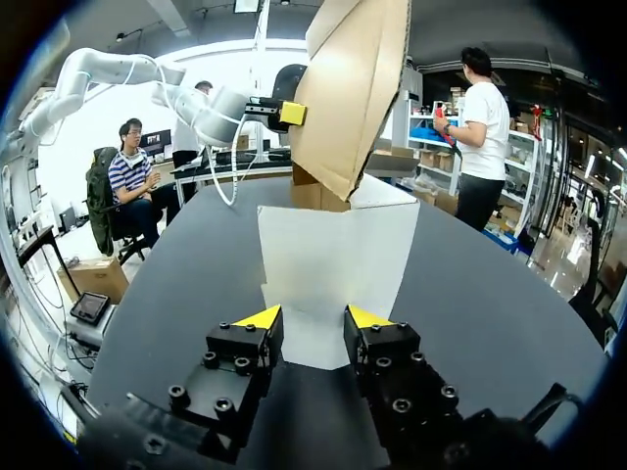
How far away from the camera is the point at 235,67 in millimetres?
2151

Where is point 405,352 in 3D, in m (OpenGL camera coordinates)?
(0.037, -0.048, -0.069)

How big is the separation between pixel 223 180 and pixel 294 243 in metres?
1.475

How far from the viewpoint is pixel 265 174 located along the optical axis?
1.417 metres

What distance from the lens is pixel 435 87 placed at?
8.128 ft

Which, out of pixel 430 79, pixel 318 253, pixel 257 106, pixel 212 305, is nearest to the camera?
pixel 318 253

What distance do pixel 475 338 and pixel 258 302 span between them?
24.5 centimetres

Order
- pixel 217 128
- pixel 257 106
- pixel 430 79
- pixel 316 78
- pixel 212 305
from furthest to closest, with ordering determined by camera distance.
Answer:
pixel 430 79 → pixel 217 128 → pixel 257 106 → pixel 212 305 → pixel 316 78

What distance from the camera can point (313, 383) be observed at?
13.0 centimetres

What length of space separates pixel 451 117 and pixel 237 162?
269.3 centimetres

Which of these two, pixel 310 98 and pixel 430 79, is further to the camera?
pixel 430 79

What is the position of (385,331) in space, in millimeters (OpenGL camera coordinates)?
(30, -41, -78)

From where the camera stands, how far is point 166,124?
85.01 inches

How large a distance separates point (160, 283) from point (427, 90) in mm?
4272

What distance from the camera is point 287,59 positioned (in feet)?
7.389

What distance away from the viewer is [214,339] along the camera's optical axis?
6.8 cm

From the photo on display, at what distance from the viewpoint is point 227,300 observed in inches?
8.18

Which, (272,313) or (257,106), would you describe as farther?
(257,106)

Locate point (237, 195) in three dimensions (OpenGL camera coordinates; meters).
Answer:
(-0.226, 0.116, -0.559)

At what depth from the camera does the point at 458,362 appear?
5.15 inches

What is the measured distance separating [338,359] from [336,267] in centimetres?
8.6

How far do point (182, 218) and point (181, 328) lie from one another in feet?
1.079

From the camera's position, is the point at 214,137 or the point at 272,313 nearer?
the point at 272,313
